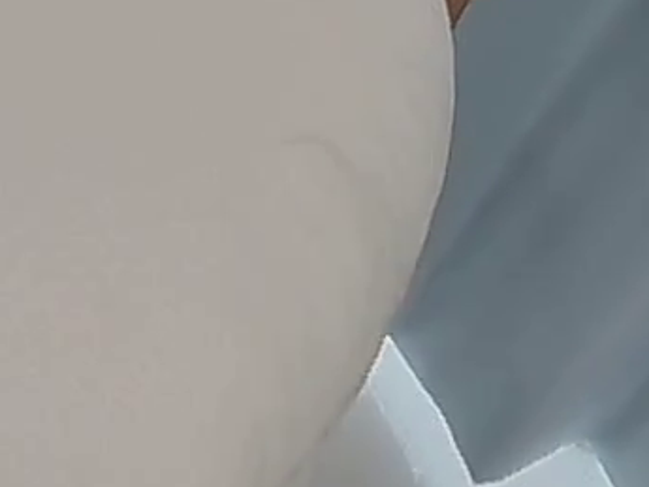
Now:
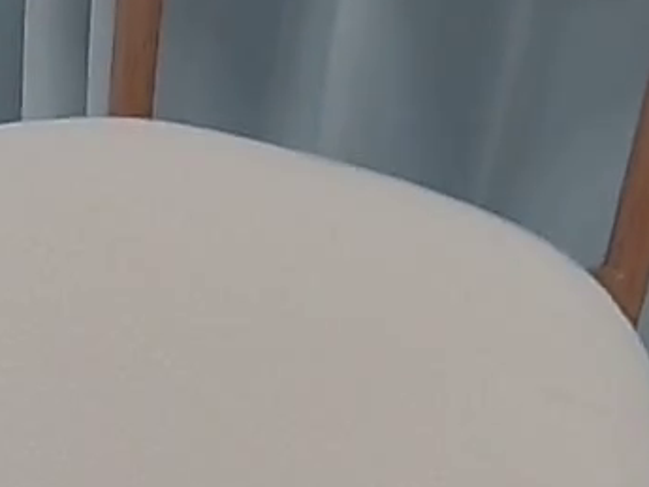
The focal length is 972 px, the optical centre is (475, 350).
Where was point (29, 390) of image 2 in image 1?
out of view
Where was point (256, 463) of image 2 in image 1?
out of view
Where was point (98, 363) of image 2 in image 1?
out of view
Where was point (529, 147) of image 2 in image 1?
out of view
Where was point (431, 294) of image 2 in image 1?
out of view
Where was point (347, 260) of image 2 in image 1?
out of view
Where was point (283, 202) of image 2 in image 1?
out of view
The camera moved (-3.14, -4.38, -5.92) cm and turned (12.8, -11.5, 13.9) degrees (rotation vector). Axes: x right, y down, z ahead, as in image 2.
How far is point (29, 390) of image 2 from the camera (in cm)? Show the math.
Match in image 1: out of view, so can't triangulate
Depth ~ 28.1 cm
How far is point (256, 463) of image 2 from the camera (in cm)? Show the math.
Match in image 1: out of view, so can't triangulate
Depth ~ 27.5 cm
